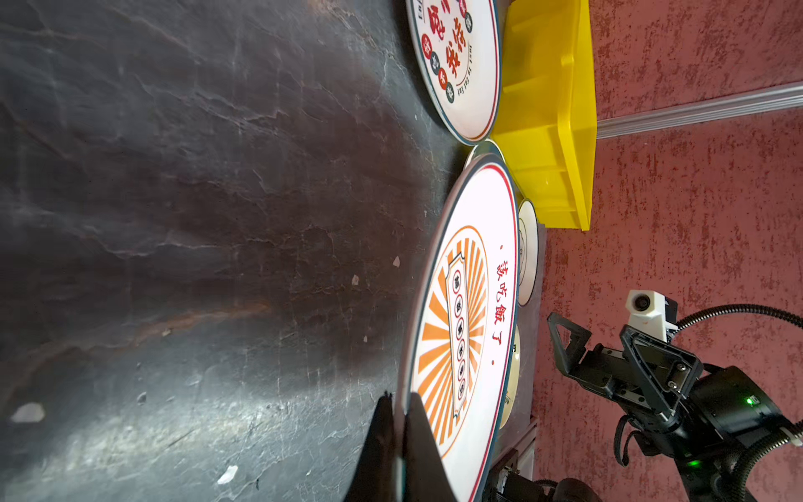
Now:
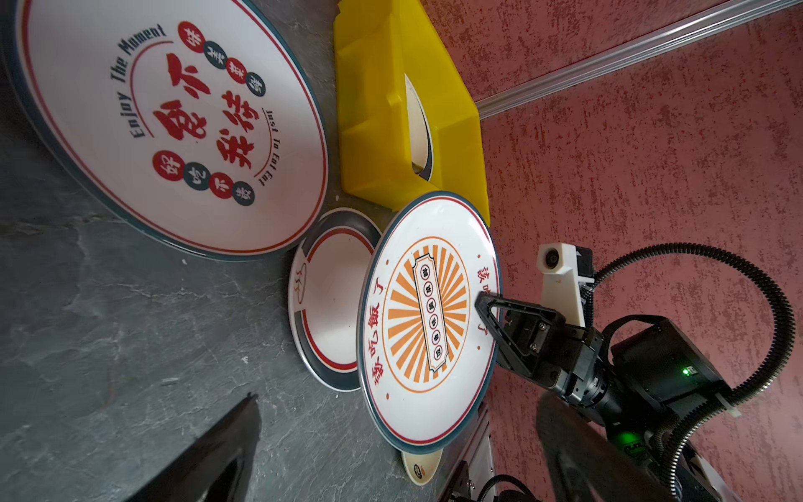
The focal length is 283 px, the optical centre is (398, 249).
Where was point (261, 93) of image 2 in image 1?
[469, 30]
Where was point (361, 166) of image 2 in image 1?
[515, 116]
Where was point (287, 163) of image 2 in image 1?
[472, 88]
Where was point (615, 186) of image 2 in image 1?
[733, 227]
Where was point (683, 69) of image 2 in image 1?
out of view
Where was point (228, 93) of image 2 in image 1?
[456, 19]
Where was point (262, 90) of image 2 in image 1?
[470, 28]
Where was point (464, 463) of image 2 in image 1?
[515, 451]
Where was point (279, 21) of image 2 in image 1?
out of view
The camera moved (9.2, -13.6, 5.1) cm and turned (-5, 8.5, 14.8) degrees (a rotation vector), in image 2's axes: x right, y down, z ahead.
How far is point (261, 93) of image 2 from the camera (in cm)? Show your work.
In image 1: (469, 30)
Lens distortion: small, but non-square pixels can throw off triangulation
Estimated depth ≈ 25.1 cm
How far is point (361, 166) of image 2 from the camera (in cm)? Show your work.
In image 1: (515, 116)
Lens distortion: small, but non-square pixels can throw off triangulation
Estimated depth ≈ 32.3 cm
